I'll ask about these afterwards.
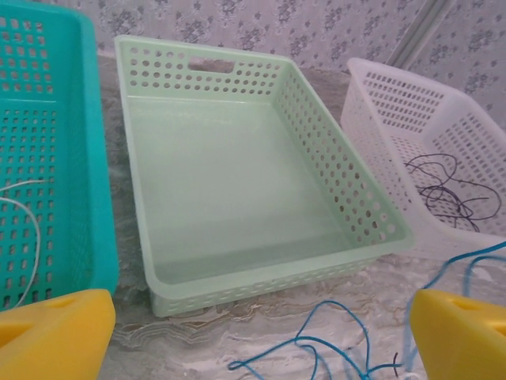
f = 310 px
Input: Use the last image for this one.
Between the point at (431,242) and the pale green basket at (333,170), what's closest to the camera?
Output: point at (431,242)
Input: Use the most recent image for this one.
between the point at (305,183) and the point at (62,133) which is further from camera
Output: point at (305,183)
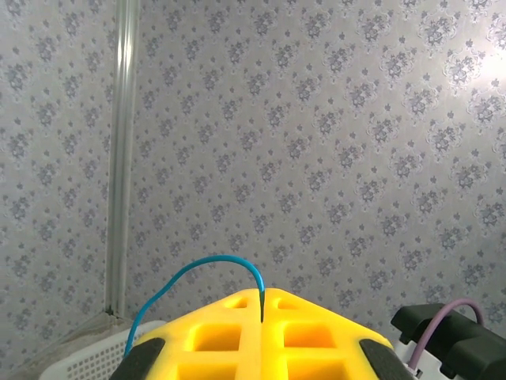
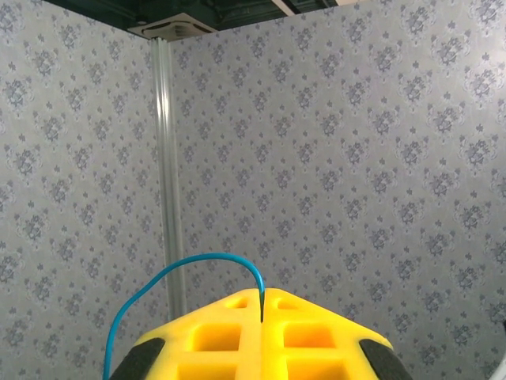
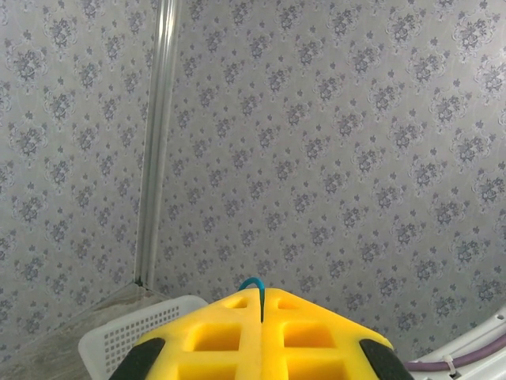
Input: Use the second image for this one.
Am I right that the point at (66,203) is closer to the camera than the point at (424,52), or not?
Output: No
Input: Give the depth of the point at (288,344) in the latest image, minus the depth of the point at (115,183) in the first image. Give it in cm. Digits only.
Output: -26.7
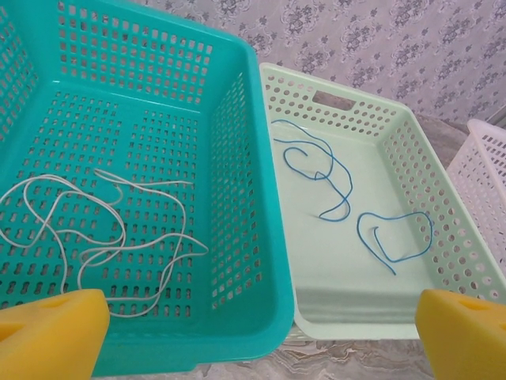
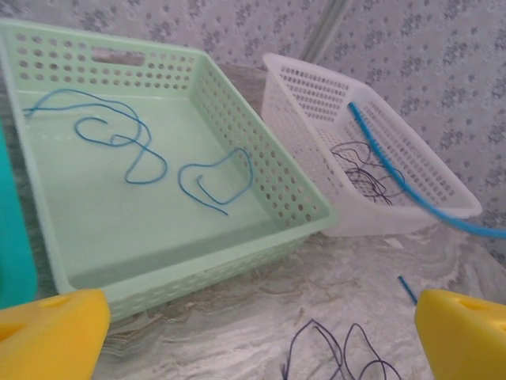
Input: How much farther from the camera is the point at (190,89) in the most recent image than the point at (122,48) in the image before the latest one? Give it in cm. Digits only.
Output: 14.3
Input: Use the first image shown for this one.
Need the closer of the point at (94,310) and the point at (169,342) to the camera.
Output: point at (94,310)
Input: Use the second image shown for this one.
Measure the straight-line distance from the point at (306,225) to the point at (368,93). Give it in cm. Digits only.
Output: 31.7
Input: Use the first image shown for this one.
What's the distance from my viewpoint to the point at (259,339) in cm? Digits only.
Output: 27.9
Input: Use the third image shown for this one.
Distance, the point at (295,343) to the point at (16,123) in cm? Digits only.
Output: 70.2
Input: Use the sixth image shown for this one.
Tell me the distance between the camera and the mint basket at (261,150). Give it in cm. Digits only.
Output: 39.6
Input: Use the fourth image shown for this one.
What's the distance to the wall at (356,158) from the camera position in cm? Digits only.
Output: 66.1
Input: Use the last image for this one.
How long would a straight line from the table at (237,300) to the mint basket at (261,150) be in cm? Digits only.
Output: 18.6
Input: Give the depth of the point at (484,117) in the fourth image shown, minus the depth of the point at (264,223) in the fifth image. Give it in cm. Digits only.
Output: 33.2
